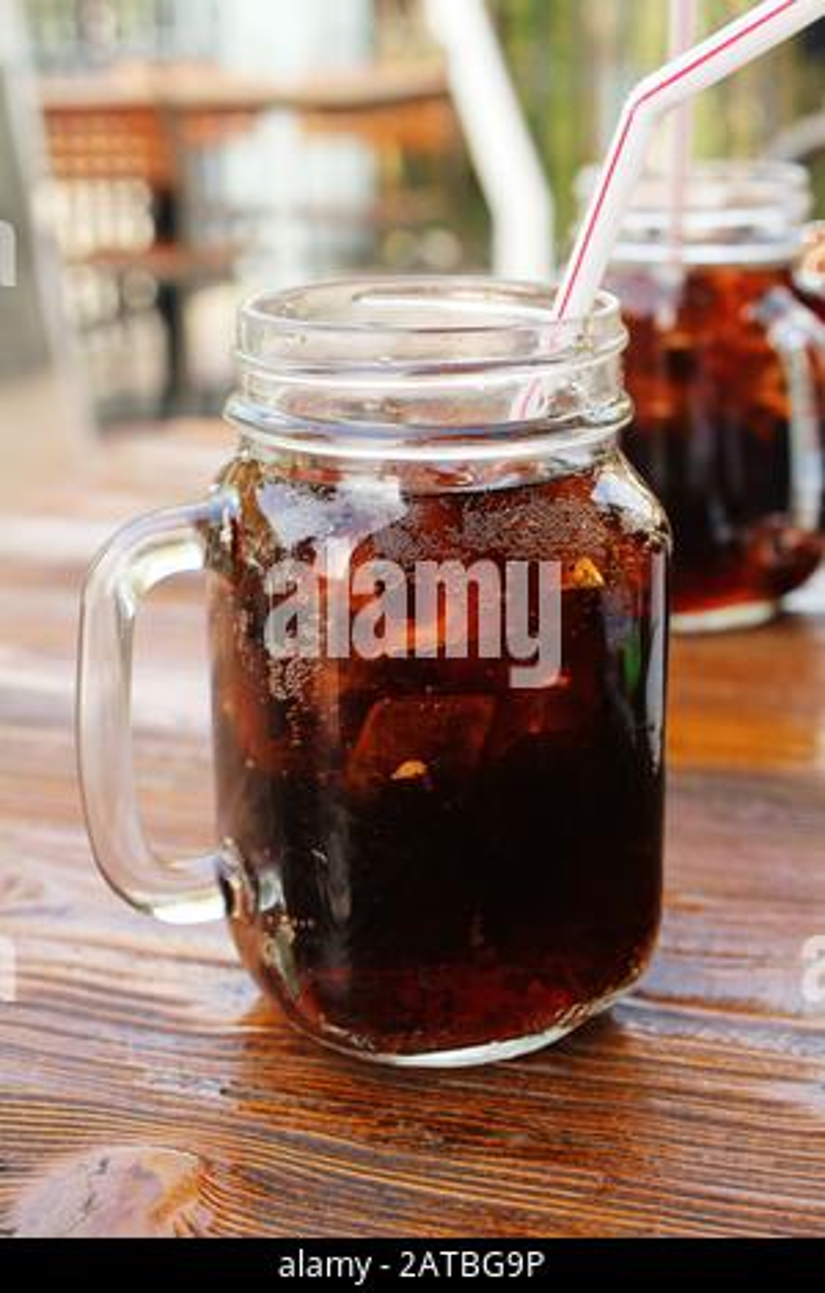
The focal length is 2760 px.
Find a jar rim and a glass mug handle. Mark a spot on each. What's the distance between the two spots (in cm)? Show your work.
Jar rim: at (424, 370), depth ≈ 45.9 cm
Glass mug handle: at (111, 722), depth ≈ 49.5 cm
Difference in the image plane ≈ 8.2 cm
Depth difference = 49.5 − 45.9 = 3.6 cm
Straight-line distance = √(difference in the image plane² + depth difference²) = √(8.2² + 3.6²) = 9.0 cm
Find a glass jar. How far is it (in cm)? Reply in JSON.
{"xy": [416, 672], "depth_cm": 46.5}
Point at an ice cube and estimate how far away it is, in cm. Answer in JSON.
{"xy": [419, 741], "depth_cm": 46.6}
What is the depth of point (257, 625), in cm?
47.8
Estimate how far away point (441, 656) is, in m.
0.466
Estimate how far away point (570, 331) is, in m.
0.471
